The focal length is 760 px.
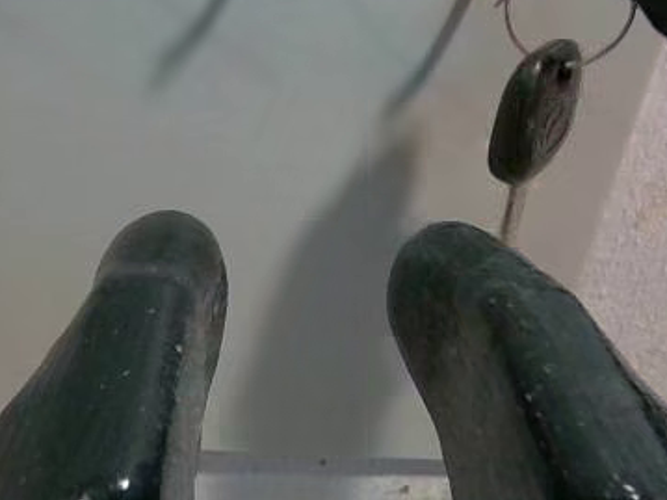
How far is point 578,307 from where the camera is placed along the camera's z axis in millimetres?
79

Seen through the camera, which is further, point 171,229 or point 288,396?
point 288,396

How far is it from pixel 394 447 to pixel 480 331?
0.561 ft

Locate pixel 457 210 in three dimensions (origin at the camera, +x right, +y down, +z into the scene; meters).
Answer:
(0.034, -0.011, 0.214)

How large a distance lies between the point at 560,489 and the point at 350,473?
0.185m

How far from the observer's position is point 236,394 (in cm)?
21.6

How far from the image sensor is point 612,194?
9.23 inches

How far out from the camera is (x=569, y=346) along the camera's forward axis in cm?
7.1

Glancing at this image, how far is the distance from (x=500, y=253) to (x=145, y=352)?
4.4 centimetres

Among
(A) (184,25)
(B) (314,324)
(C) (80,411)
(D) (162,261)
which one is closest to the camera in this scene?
(C) (80,411)

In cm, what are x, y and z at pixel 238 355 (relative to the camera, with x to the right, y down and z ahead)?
(-2.6, 2.9, 21.0)

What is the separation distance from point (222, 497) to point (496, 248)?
16.4 centimetres

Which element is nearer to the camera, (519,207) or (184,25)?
(184,25)

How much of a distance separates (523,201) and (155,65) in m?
0.114

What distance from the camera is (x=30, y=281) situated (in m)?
0.186

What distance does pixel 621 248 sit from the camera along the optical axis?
0.799 ft

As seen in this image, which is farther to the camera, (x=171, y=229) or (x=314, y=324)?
(x=314, y=324)

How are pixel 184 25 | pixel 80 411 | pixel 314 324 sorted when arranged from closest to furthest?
pixel 80 411 → pixel 184 25 → pixel 314 324

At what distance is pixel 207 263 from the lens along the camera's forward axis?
0.092 metres

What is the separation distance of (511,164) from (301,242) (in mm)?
59

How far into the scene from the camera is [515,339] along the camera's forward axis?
0.073 m

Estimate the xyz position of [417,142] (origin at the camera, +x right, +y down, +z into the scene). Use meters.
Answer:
(0.022, -0.029, 0.202)

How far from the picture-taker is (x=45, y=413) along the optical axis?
0.204 feet
